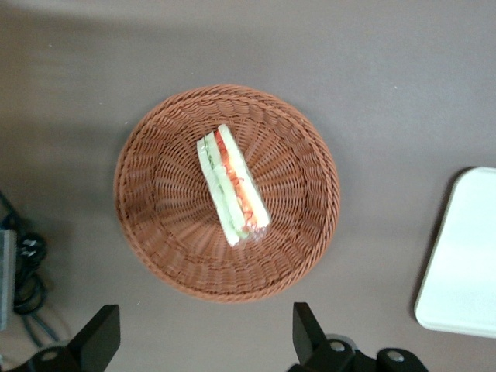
Is it the basket at (156, 225) or the sandwich at (231, 187) that's farther from the camera?
Answer:
I think the basket.
Please check if the basket at (156, 225)'s width goes beyond 0.1m.
Answer:
Yes
What's the depth of the tray at (465, 256) in this frame in metres?
Answer:
Close to 0.455m.
